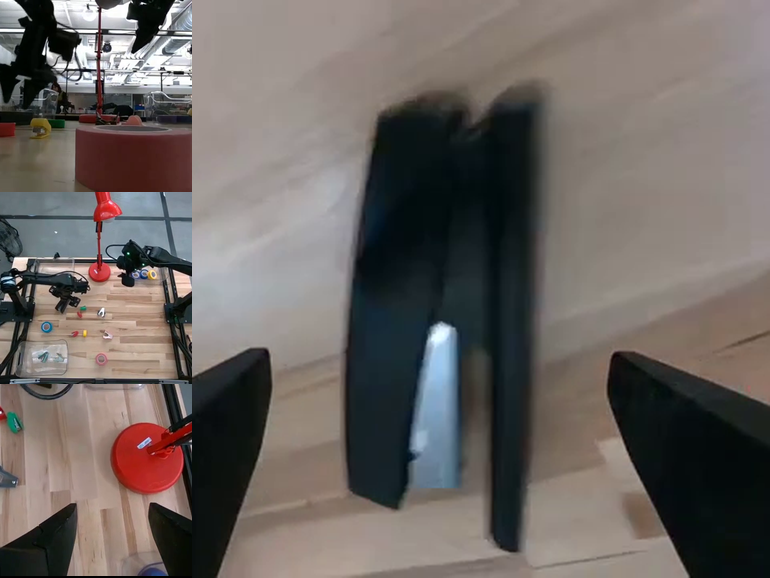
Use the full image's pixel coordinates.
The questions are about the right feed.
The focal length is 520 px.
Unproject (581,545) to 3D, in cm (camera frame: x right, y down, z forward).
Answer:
(3.5, 9.2, 19.2)

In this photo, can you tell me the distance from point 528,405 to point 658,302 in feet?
0.149

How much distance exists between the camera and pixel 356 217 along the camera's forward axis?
14.5cm

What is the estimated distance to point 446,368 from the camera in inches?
5.23

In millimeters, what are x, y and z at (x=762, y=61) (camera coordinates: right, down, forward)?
(59, -49, 122)

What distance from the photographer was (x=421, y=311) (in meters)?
0.123

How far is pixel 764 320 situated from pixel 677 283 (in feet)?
0.080

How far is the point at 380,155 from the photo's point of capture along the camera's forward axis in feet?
0.356

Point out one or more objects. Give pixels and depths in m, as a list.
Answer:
- black stapler (430,321): 0.125 m

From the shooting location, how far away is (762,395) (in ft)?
0.520

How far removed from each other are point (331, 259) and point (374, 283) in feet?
0.123

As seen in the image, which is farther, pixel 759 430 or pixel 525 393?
pixel 525 393

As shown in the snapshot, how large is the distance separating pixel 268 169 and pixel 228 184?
0.014 m

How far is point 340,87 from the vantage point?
0.425 feet

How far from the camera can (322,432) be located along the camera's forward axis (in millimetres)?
182

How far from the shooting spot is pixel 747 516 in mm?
78

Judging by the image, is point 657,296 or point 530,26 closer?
point 530,26

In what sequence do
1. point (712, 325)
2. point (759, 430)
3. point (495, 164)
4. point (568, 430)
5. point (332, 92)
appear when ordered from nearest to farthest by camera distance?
1. point (759, 430)
2. point (495, 164)
3. point (332, 92)
4. point (712, 325)
5. point (568, 430)
